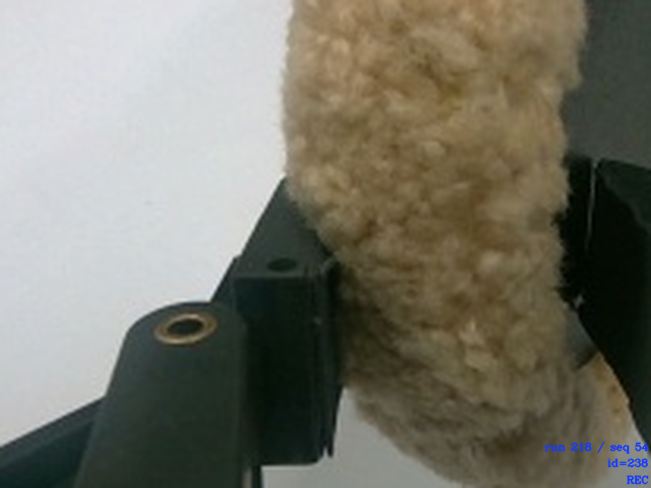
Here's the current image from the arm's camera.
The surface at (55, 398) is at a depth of 7.1 inches.
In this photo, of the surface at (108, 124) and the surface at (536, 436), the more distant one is the surface at (108, 124).
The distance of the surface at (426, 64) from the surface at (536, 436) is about 2.1 inches.
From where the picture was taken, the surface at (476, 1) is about 2.9 inches away.
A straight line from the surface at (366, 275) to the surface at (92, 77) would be 8.4 inches long.
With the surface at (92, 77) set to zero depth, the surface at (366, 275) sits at -7.2 inches.
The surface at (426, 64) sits 3.1 inches from the camera.
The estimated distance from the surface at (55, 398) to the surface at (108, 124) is 4.1 inches.
